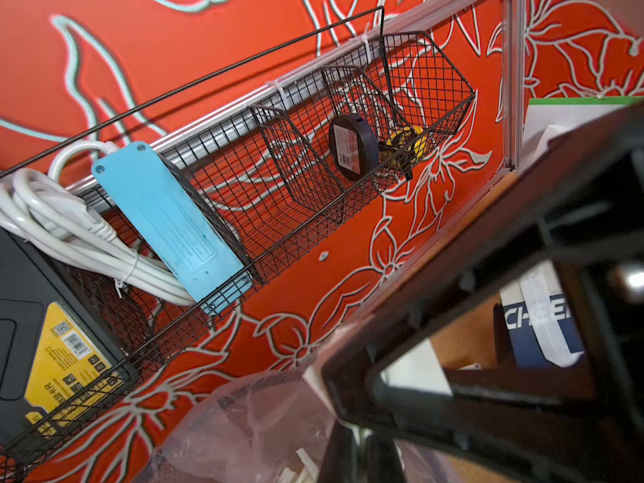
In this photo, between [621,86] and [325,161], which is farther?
[621,86]

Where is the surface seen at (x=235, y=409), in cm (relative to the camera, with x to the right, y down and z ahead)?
(-6.2, 11.6, 24.6)

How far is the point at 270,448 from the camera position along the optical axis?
0.804 feet

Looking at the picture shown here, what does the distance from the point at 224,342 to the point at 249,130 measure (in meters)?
0.30

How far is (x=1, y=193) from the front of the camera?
23.1cm

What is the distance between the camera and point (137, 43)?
1.105ft

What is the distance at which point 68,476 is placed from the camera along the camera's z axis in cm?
44.7

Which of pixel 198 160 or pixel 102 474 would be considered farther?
pixel 102 474

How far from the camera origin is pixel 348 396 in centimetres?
7.8

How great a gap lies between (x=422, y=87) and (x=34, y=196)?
21.55 inches

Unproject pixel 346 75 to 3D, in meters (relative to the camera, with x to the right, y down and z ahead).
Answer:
(0.036, -0.213, 0.433)

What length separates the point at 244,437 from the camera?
0.812 feet

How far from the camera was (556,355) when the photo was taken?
0.986 feet

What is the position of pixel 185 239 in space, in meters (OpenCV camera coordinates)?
(-0.120, -0.002, 0.307)

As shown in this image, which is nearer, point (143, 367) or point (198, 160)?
point (143, 367)

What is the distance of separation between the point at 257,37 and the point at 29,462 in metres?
0.42

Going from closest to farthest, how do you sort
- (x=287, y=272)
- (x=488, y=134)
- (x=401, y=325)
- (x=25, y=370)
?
(x=401, y=325)
(x=25, y=370)
(x=287, y=272)
(x=488, y=134)

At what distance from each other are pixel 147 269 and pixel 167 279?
19 millimetres

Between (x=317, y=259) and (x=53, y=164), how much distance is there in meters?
0.35

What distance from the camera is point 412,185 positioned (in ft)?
2.07

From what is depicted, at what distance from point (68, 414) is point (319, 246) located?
1.171 ft

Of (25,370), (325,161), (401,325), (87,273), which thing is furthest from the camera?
(325,161)

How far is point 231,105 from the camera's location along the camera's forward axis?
0.39 m
